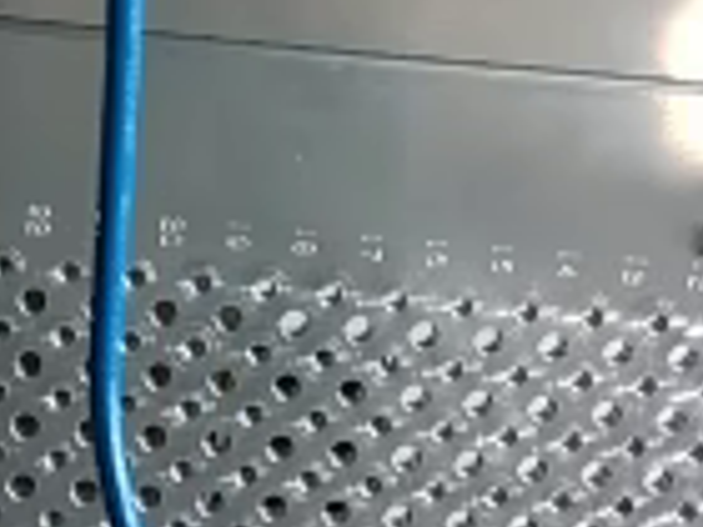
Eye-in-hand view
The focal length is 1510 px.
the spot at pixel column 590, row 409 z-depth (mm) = 476
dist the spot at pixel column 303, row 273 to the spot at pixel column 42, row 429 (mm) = 94
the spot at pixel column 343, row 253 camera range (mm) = 457
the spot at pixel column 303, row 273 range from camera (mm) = 457
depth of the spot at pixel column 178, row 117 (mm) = 443
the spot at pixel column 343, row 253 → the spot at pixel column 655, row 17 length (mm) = 110
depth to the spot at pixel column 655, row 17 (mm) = 453
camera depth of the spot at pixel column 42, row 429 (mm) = 458
